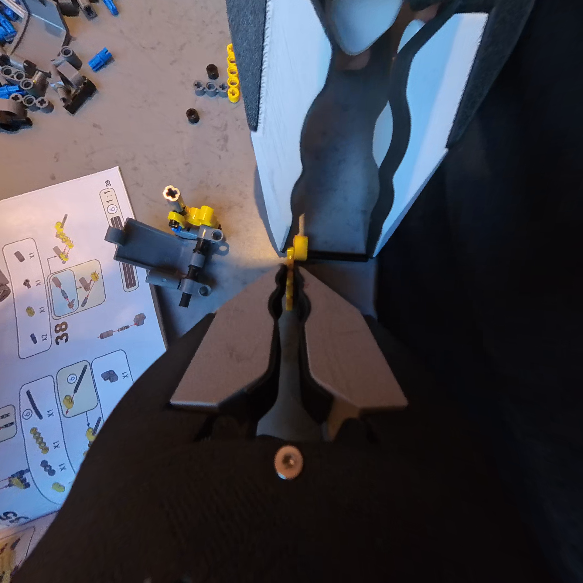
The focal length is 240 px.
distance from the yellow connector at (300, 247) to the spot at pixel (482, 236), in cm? The straight-line distance between the yellow connector at (300, 247) and the spot at pixel (482, 236) is 9.2 cm.
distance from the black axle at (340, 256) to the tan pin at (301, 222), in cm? The straight-line distance between the black axle at (340, 256) and the tan pin at (301, 222) is 3.3 cm.
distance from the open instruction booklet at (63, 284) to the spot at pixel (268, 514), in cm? The straight-line distance between the open instruction booklet at (63, 284) and the spot at pixel (268, 514) is 17.1 cm.
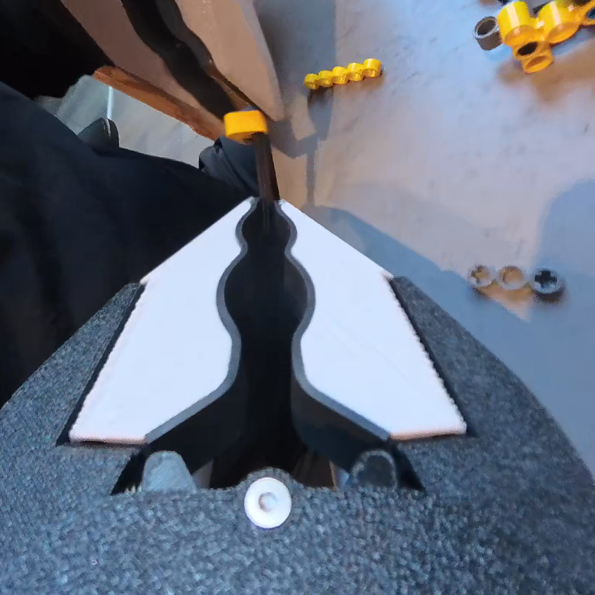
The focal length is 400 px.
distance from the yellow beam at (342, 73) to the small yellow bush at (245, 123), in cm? The straight-line distance between the yellow beam at (342, 73) and the small yellow bush at (245, 123) is 5.4 cm.
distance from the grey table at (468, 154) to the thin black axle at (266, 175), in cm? The straight-line distance between the grey table at (468, 154) and the thin black axle at (266, 175) is 6.9 cm.
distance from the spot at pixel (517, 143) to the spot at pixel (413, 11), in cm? The straight-line distance between the spot at pixel (517, 143) and the spot at pixel (413, 11) is 7.5 cm.
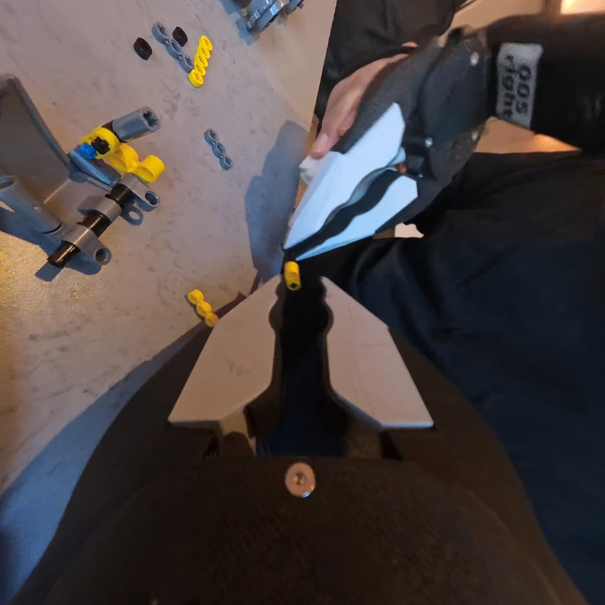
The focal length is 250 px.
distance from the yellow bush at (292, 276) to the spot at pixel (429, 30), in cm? The straight-line distance between the yellow bush at (292, 276) and the spot at pixel (429, 30) is 113.2 cm.
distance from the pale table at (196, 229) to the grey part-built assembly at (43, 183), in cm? The straight-line distance between the pale table at (196, 229) and the grey part-built assembly at (43, 183) is 6.4 cm.
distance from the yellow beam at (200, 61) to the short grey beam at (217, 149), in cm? The straight-line distance between the yellow beam at (200, 61) and the short grey beam at (217, 149) is 5.4 cm.
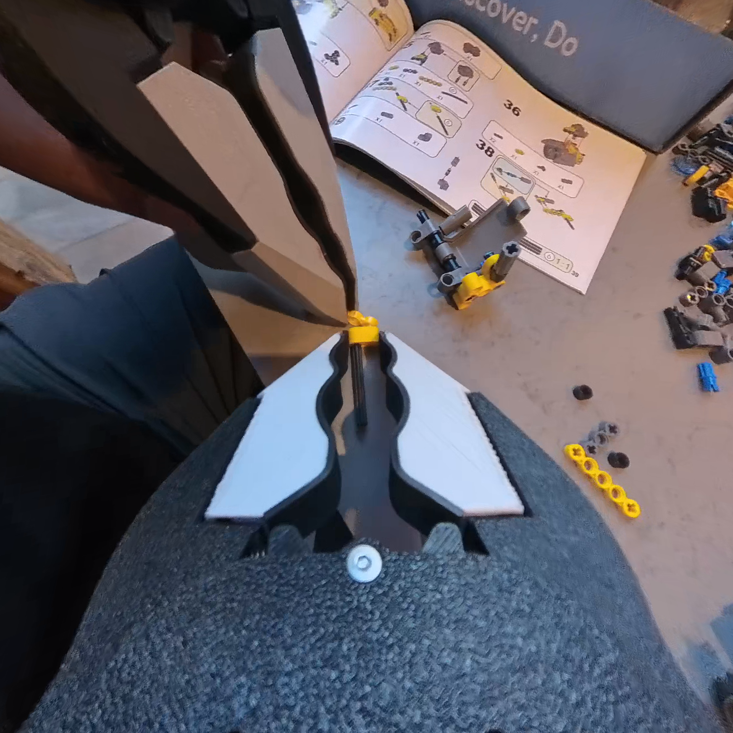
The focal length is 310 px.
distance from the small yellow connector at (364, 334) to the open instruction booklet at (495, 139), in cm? The straight-line distance between the small yellow connector at (364, 334) and the open instruction booklet at (495, 139) is 15.6 cm.
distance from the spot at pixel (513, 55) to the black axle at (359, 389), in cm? The straight-line distance between the spot at pixel (513, 55) and the black axle at (359, 389) is 24.6 cm.
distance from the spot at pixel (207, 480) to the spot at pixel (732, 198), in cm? The straight-line distance between the spot at pixel (207, 480) and the spot at pixel (732, 198) is 32.6 cm.
